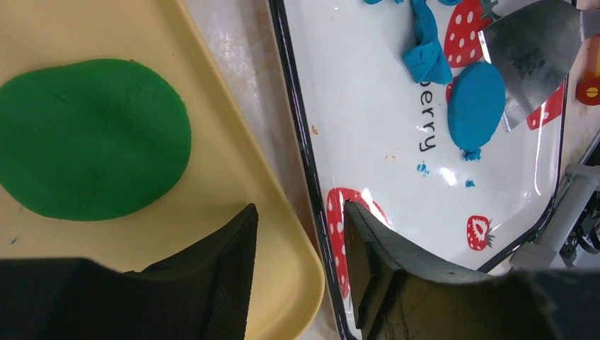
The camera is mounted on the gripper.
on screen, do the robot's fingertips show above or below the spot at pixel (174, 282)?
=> Above
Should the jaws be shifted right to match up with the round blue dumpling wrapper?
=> Yes
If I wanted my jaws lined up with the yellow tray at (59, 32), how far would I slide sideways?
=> 3.3 inches left
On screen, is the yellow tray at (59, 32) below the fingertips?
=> No
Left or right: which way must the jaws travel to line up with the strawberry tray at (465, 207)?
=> Right
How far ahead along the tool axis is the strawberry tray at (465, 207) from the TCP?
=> 2.2 inches
